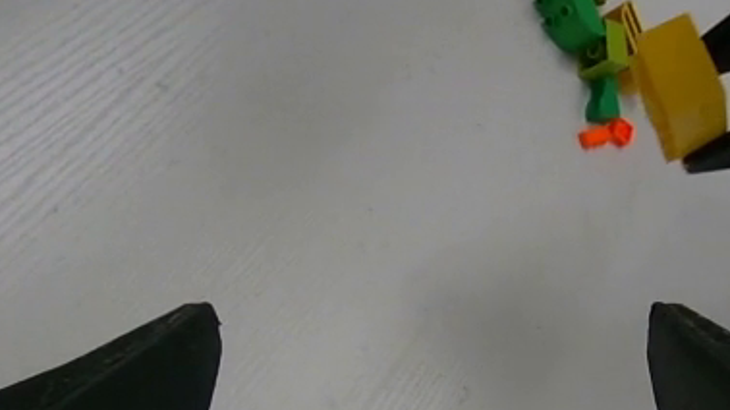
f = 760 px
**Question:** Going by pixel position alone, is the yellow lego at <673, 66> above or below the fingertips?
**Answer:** above

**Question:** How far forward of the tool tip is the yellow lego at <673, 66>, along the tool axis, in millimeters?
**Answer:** 116 mm

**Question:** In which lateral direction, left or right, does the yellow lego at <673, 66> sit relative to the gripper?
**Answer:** right

